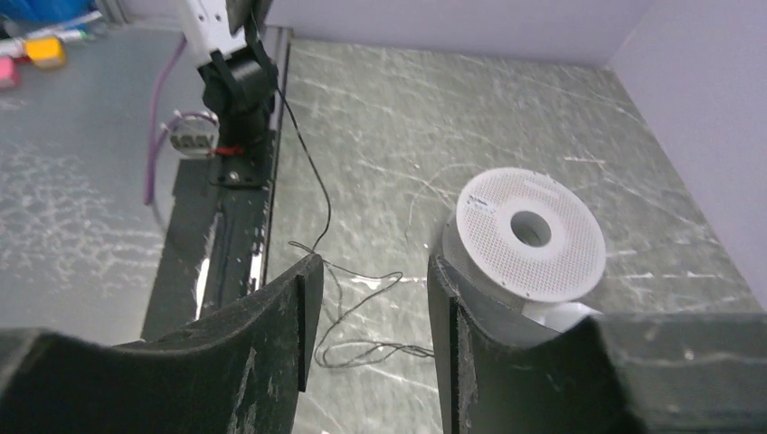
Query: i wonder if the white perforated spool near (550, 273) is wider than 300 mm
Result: no
